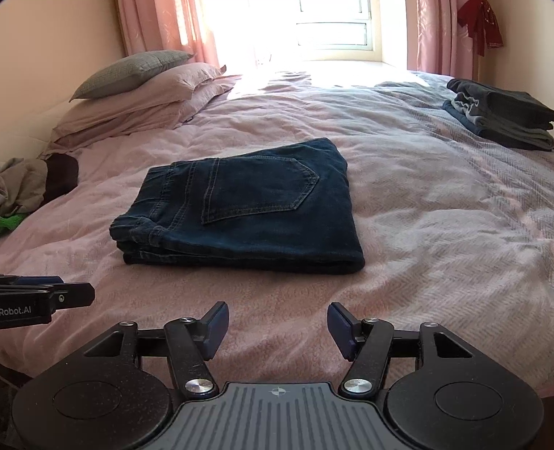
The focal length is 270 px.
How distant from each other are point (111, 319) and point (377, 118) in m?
0.666

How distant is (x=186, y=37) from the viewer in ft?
4.803

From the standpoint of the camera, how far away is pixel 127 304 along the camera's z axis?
22.6 centimetres

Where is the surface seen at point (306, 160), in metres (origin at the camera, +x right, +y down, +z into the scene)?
(0.040, -0.087, 0.356)

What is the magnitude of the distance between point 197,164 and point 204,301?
0.663ft

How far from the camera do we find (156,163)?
567mm

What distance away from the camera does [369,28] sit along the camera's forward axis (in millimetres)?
1999

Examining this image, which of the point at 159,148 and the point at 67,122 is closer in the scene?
the point at 159,148

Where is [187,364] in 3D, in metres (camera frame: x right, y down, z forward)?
(-0.025, 0.038, 0.064)

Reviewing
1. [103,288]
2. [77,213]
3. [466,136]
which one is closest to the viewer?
[103,288]

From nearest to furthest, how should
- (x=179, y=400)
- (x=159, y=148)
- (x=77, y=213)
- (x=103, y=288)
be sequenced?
(x=179, y=400), (x=103, y=288), (x=77, y=213), (x=159, y=148)

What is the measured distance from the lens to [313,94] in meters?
0.832

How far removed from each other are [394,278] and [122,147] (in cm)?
77.4

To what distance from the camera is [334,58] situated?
88.92 inches

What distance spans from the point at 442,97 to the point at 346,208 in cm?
84.3

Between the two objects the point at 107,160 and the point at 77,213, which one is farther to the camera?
the point at 107,160

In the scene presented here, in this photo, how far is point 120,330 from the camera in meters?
0.079

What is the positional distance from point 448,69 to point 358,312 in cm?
210.5

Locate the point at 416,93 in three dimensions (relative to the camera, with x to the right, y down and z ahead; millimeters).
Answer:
(494, -480, 791)

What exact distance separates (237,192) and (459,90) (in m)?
0.723

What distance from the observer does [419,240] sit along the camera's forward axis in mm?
261

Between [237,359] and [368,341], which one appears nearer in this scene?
[368,341]

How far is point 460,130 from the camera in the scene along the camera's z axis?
0.511 metres
